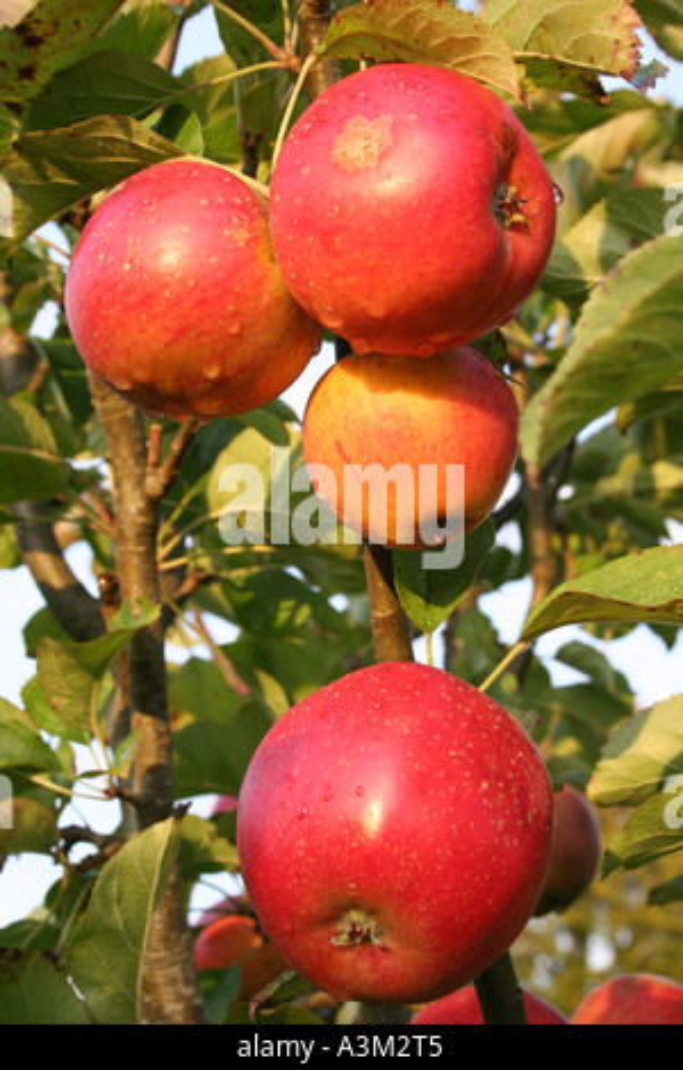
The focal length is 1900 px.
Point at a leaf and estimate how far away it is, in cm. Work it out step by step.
Pixel: (121, 925)
Edge pixels: (96, 1021), (153, 825)
Apparent size = √((153 - 96)² + (1021 - 825)²) = 204 px
True size ≈ 5.6 cm
Depth = focal length × true size / apparent size = 1900 × 5.6 / 204 = 52.2 cm
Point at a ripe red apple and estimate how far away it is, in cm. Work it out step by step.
Pixel: (392, 832)
Edge pixels: (365, 1000), (424, 668)
Apparent size = √((424 - 365)² + (1000 - 668)²) = 337 px
True size ≈ 8.1 cm
Depth = focal length × true size / apparent size = 1900 × 8.1 / 337 = 45.7 cm
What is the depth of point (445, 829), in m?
0.45
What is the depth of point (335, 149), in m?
0.44
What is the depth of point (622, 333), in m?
0.36
